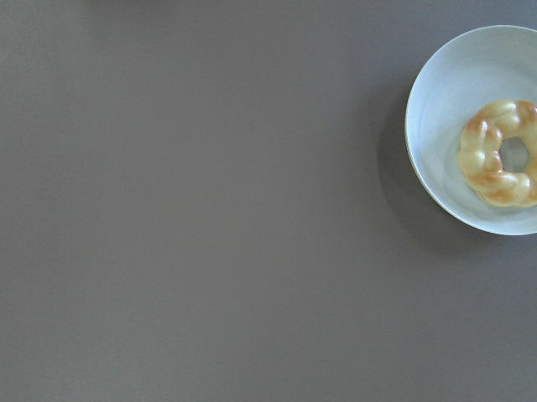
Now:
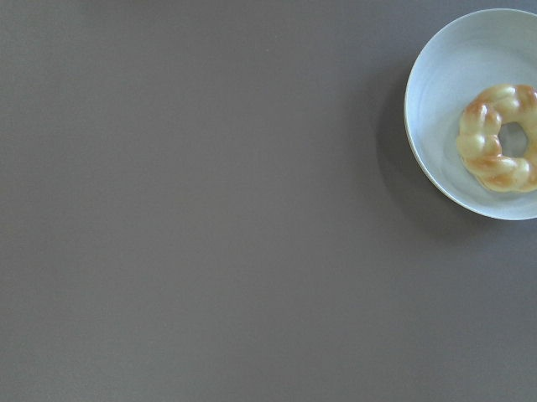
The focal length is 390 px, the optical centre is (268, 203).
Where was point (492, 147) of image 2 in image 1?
[492, 163]
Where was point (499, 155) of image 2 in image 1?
[500, 171]
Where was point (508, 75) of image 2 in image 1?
[510, 91]
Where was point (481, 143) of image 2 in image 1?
[481, 159]
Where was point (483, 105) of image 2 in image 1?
[484, 121]
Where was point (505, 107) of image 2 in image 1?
[506, 123]
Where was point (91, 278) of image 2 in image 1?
[99, 290]
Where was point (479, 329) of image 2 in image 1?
[479, 343]
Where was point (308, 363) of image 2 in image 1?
[309, 375]
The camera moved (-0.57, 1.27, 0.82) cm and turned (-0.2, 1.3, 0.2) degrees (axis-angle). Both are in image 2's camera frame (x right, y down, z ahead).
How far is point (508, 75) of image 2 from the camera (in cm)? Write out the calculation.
Match in image 1: (510, 91)
Lens distortion: small
Without the rotation = (510, 91) rotated by (0.2, -1.3, -0.2) degrees = (498, 90)
Parallax in y = 90 − 75 = 15 px
Pixels from centre = 90 − 203 = -113 px
Depth = (focal length × move down − pixels from centre × move ahead) ÷ parallax = (390 × 1.27 − (-113) × 0.82) ÷ 15 = (495.3 − (-92.66)) ÷ 15 = 587.96 ÷ 15 = 39.2 cm
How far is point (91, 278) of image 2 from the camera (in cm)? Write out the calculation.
Match in image 1: (99, 290)
Lens distortion: small
Without the rotation = (99, 290) rotated by (0.2, -1.3, -0.2) degrees = (89, 290)
Parallax in y = 290 − 278 = 12 px
Pixels from centre = 290 − 203 = 87 px
Depth = (focal length × move down − pixels from centre × move ahead) ÷ parallax = (390 × 1.27 − 87 × 0.82) ÷ 12 = (495.3 − 71.34) ÷ 12 = 423.96 ÷ 12 = 35.3 cm
